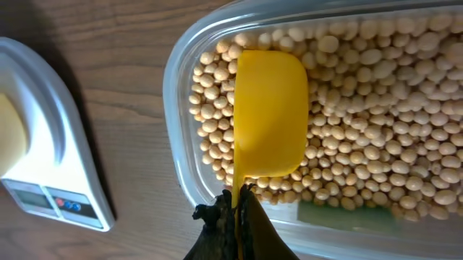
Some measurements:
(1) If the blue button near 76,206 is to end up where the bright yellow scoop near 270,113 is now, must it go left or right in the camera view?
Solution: Right
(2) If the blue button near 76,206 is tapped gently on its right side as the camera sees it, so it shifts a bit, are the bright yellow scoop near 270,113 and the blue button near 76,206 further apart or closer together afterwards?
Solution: Further apart
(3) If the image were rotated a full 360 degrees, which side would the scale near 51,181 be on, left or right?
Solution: Left
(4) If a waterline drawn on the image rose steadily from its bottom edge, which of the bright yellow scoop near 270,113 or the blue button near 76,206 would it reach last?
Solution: The bright yellow scoop
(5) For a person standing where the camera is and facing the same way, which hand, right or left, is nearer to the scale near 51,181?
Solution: Left
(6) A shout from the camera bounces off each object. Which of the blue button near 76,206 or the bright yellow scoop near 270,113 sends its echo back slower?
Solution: The blue button
